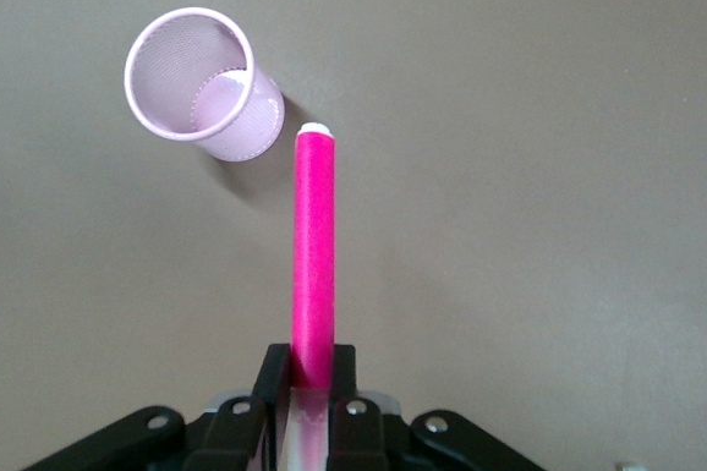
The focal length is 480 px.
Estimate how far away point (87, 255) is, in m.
0.41
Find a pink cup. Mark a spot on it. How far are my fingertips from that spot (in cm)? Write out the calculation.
Where the fingertips would meet: pixel (310, 392), depth ≈ 16.4 cm
Pink cup: pixel (196, 86), depth ≈ 39.7 cm
Ahead = object depth - fingertip depth = 39.7 - 16.4 = 23.3 cm
Right of the fingertips ≈ -11.0 cm
Down from the fingertips ≈ -16.9 cm
Total distance = sqrt(ahead^2 + right^2 + down^2) = sqrt(23.3^2 + (-11.0)^2 + (-16.9)^2) = 30.8 cm
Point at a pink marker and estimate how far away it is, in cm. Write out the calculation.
Pixel: (313, 226)
Edge pixels: (311, 387), (315, 124)
Size in the image = sqrt((315 - 311)^2 + (387 - 124)^2) = 263 px
Physical size ≈ 9.5 cm
Distance = focal length * physical size / size in the image = 480 * 9.5 / 263 = 17.3 cm
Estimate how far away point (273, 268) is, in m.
0.39
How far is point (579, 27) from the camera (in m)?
0.37
